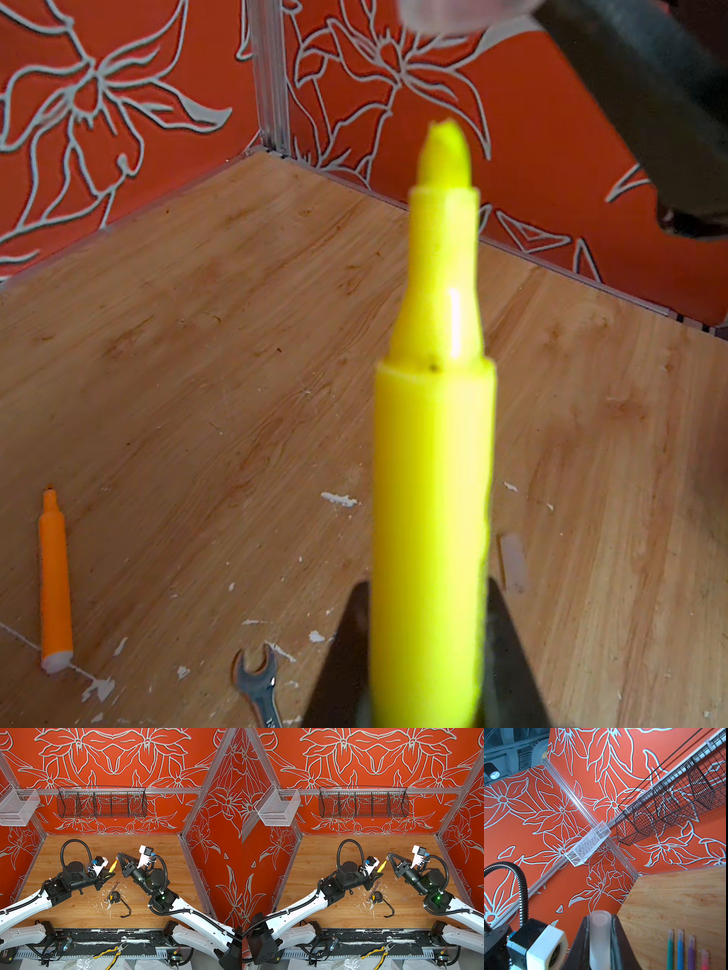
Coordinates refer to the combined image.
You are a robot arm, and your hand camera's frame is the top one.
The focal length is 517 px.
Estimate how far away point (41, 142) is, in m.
0.541
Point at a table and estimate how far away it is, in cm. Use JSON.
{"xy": [184, 364], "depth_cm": 47.9}
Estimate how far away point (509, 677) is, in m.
0.072
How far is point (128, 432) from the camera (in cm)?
42.4
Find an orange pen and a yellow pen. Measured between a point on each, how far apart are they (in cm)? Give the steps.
Orange pen: at (55, 580), depth: about 33.0 cm
Yellow pen: at (435, 467), depth: about 5.7 cm
Difference in the image plane: about 27.3 cm
Depth difference = 33.0 - 5.7 = 27.3 cm
Straight-line distance = sqrt(difference in the image plane^2 + depth difference^2) = sqrt(27.3^2 + 27.3^2) = 38.6 cm
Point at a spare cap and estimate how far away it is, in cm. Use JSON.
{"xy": [511, 562], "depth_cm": 37.7}
